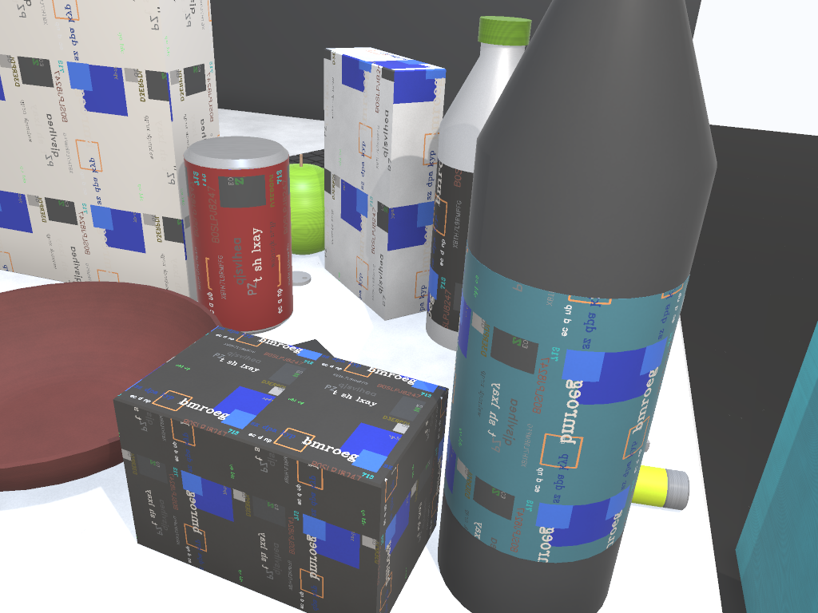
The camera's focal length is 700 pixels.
Estimate how far from the lens the box at pixel (381, 175) is. I need it in m. Use a full sentence. -> The depth of the box at pixel (381, 175) is 0.467m.
How far is the can at pixel (241, 230) located from the box at pixel (381, 175)? I need it in m. Use a full sentence. -> distance from the can at pixel (241, 230) to the box at pixel (381, 175) is roughly 0.099m
distance the spot at pixel (29, 129) and the spot at pixel (646, 32)
I need it in m. Use a full sentence. -> The real-world distance between the spot at pixel (29, 129) and the spot at pixel (646, 32) is approximately 0.441m.
Camera-to-spot at pixel (453, 207) range? I need it in m. Use a full sentence. -> The spot at pixel (453, 207) sits 0.433m from the camera.
